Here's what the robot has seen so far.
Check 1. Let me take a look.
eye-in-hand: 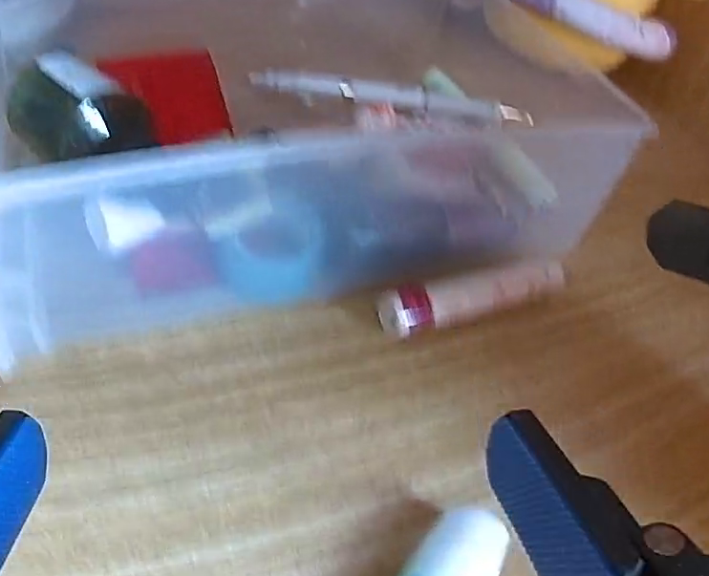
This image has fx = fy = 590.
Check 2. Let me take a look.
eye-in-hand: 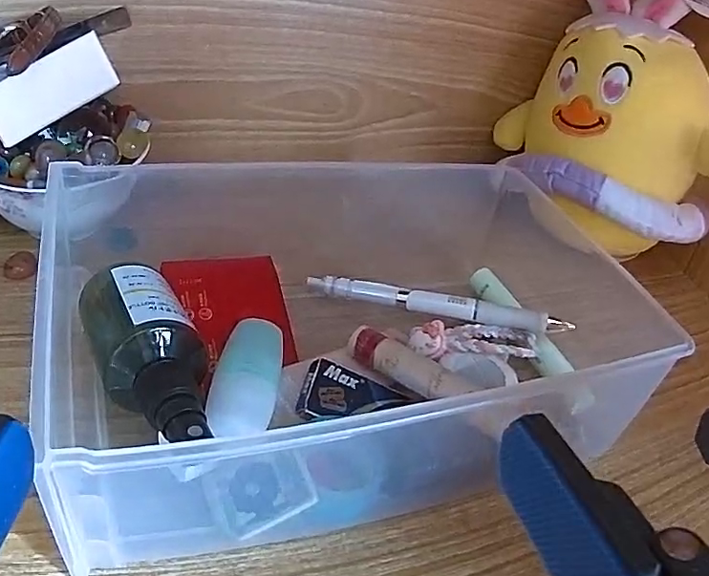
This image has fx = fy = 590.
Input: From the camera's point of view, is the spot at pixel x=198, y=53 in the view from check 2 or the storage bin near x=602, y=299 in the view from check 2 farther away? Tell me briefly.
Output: The spot at pixel x=198, y=53 in the view from check 2 is deeper.
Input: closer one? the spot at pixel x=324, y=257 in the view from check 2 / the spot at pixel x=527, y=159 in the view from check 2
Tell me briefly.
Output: The spot at pixel x=324, y=257 in the view from check 2 is closer to the camera.
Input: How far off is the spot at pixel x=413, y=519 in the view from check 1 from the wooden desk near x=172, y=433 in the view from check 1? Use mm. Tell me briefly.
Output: About 78mm, straight-line.
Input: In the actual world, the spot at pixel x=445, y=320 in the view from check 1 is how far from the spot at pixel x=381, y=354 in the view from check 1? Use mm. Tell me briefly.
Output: Around 30mm, point to point.
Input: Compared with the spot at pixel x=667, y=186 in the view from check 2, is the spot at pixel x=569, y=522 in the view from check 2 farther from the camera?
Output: No.
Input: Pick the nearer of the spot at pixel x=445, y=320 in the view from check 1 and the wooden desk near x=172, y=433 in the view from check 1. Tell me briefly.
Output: Should be the wooden desk near x=172, y=433 in the view from check 1.
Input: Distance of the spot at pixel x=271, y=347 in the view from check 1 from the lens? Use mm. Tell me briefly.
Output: It's about 198mm away.
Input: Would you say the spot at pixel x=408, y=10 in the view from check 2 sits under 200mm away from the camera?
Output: No.
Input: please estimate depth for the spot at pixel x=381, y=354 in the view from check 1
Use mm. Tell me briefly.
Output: 207mm from the camera.
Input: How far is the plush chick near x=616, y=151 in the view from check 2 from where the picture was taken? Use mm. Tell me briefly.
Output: Its depth is about 355mm.
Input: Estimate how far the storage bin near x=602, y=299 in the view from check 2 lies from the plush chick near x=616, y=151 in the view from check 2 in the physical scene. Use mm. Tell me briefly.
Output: That's roughly 130mm.
